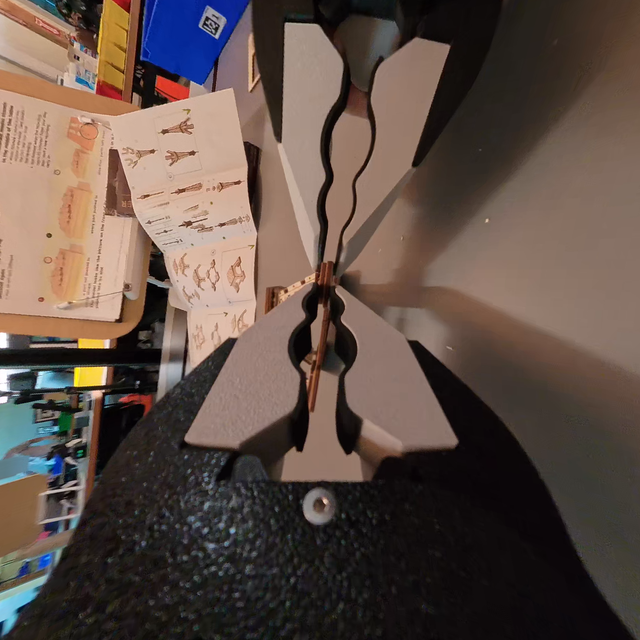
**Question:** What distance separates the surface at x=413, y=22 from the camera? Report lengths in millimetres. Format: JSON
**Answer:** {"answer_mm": 101}

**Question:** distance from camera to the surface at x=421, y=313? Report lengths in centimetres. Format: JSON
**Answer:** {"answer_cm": 17.2}

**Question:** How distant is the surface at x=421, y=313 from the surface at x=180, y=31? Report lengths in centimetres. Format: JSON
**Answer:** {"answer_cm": 60.9}

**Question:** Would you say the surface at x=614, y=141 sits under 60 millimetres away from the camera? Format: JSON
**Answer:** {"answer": false}

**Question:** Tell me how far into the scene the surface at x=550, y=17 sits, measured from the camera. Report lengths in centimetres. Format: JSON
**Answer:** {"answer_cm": 13.1}

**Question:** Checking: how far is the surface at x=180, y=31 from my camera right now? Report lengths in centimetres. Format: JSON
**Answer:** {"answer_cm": 44.2}

